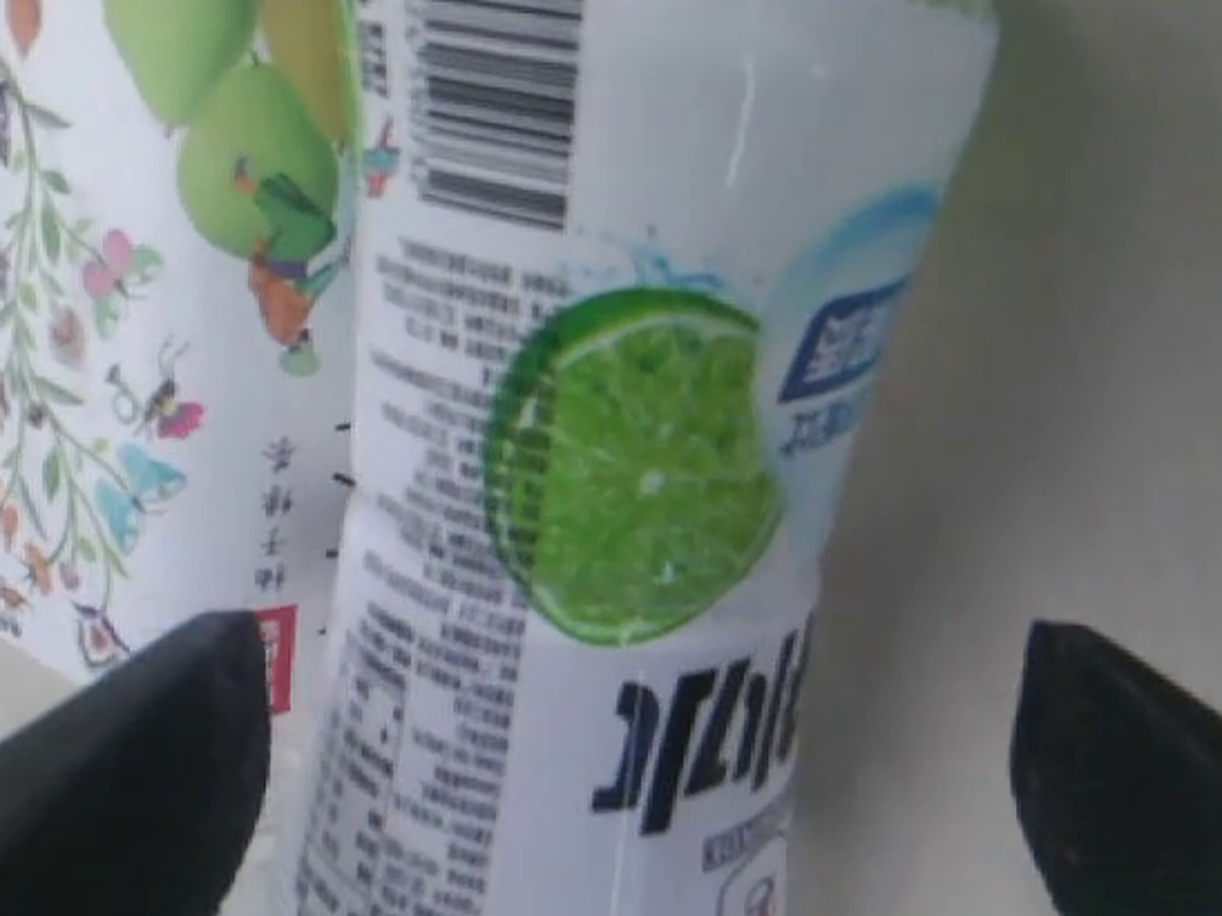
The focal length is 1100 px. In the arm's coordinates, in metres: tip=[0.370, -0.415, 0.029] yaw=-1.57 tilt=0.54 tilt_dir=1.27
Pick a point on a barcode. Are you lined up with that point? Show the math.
Barcode: at (490, 74)
Where the gripper would land: (659, 696)
Offset right in the picture ~ -0.008 m
Offset up in the picture ~ 0.064 m
Picture right, in the arm's axes = (cos(yaw), sin(yaw)) = (cos(-1.57), sin(-1.57)) = (0.001, -1.000)
Picture up, in the arm's axes = (-sin(yaw), cos(yaw)) = (1.000, 0.001)
Move = offset right * picture right + offset up * picture up = -0.008 * (0.001, -1.000) + 0.064 * (1.000, 0.001) = (0.064, 0.008) m
New position = tip + move = (0.370, -0.415) + (0.064, 0.008) = (0.434, -0.407) m
Distance to move = sqrt(0.064**2 + 0.008**2) = 0.064 m
Lined up (within 0.02 m)? 0.064 >= 0.02, so no
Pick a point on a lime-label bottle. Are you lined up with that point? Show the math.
Lime-label bottle: at (651, 474)
Where the gripper would land: (659, 696)
Offset right in the picture ~ 0.003 m
Offset up in the picture ~ 0.027 m
Picture right, in the arm's axes = (cos(yaw), sin(yaw)) = (cos(-1.57), sin(-1.57)) = (0.001, -1.000)
Picture up, in the arm's axes = (-sin(yaw), cos(yaw)) = (1.000, 0.001)
Move = offset right * picture right + offset up * picture up = 0.003 * (0.001, -1.000) + 0.027 * (1.000, 0.001) = (0.027, -0.003) m
New position = tip + move = (0.370, -0.415) + (0.027, -0.003) = (0.397, -0.418) m
Distance to move = sqrt(0.027**2 + (-0.003)**2) = 0.027 m
Lined up (within 0.02 m)? 0.027 >= 0.02, so no
